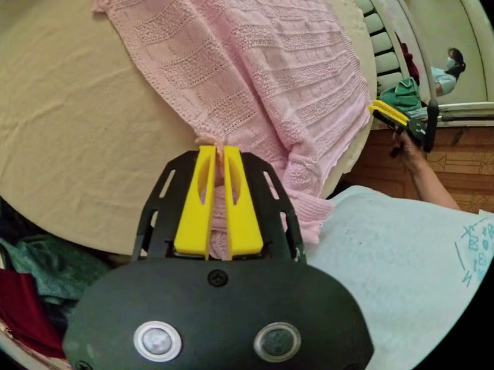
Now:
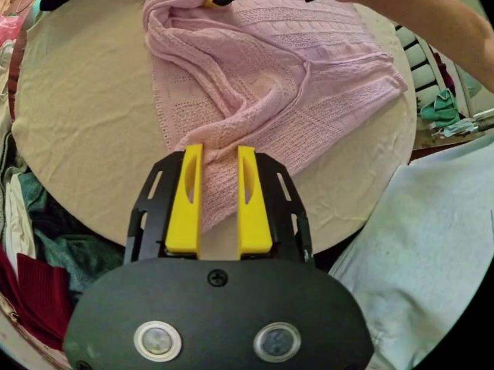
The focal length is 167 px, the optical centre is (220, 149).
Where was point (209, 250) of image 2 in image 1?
hidden
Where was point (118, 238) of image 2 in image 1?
[69, 236]
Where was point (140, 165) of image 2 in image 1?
[80, 157]
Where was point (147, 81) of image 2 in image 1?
[83, 64]
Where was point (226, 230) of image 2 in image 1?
hidden
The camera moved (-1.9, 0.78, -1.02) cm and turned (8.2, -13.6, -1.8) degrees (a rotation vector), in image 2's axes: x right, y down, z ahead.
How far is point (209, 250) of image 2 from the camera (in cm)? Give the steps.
In image 1: hidden, so can't triangulate
Estimated depth ~ 16.9 cm
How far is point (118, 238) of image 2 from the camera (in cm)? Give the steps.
In image 1: (69, 236)
Lens distortion: too large to triangulate
Estimated depth ~ 15.3 cm
